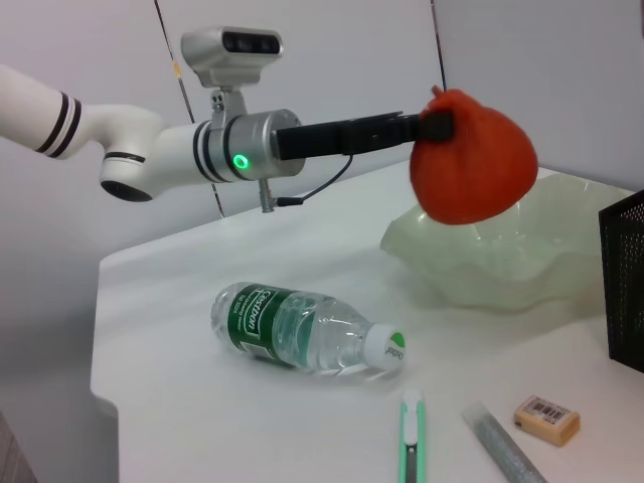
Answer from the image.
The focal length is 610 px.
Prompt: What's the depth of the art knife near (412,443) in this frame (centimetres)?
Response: 37.3 cm.

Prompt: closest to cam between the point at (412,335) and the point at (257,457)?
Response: The point at (257,457).

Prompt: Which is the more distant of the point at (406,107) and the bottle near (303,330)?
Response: The point at (406,107).

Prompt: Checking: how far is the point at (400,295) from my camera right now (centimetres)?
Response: 58.0 cm.

